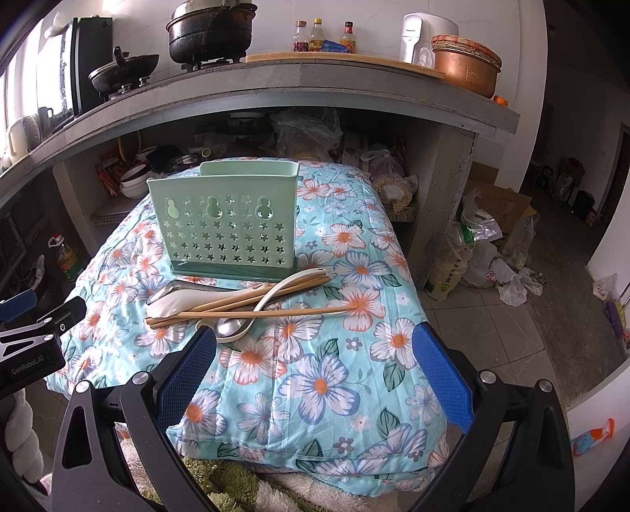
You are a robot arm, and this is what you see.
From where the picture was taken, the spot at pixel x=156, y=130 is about 94.7 centimeters away.
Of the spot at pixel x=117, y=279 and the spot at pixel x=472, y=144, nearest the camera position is the spot at pixel x=117, y=279.
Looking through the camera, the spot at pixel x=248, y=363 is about 23.0 centimeters away.
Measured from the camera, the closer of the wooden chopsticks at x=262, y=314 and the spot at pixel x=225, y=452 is the spot at pixel x=225, y=452.
